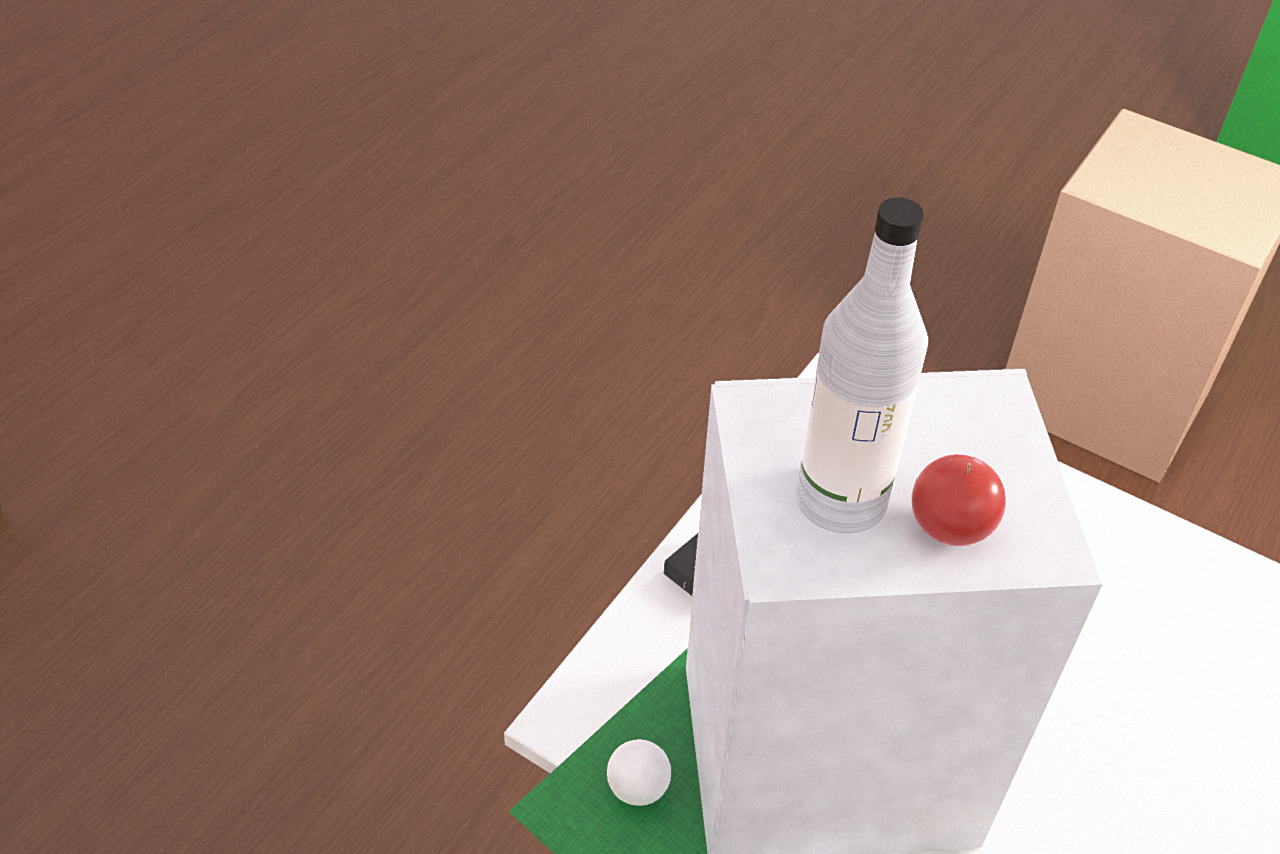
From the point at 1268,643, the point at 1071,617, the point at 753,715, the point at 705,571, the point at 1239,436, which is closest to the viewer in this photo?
the point at 1071,617

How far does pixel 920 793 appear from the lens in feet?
4.439

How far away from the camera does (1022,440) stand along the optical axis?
1.209 meters

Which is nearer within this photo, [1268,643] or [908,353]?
[908,353]

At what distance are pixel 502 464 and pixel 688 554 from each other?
1.298 m

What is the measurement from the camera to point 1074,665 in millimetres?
1606

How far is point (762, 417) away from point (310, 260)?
2.306m

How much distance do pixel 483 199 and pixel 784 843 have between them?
234.9 centimetres

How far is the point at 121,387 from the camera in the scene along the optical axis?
3.030 m

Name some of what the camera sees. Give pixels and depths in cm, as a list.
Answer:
- bottle (865,383): 100.8 cm

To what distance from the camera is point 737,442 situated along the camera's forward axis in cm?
119.9

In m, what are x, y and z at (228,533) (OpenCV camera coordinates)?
(-0.810, 0.210, 2.777)

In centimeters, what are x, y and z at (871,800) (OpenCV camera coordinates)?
(22.2, 35.9, 135.6)

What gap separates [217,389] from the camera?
303.3 centimetres

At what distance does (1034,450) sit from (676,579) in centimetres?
56.7

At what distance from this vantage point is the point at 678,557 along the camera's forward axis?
165.9cm

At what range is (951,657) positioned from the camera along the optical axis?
3.847 feet

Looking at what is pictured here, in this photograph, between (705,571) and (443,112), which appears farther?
(443,112)
